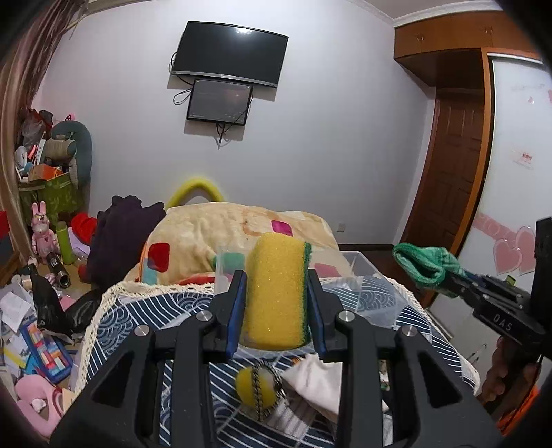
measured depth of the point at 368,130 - 160 cm
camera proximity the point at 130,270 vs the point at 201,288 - The point at 201,288
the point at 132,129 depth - 110 cm
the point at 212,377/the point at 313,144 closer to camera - The point at 212,377
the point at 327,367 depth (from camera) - 17 cm
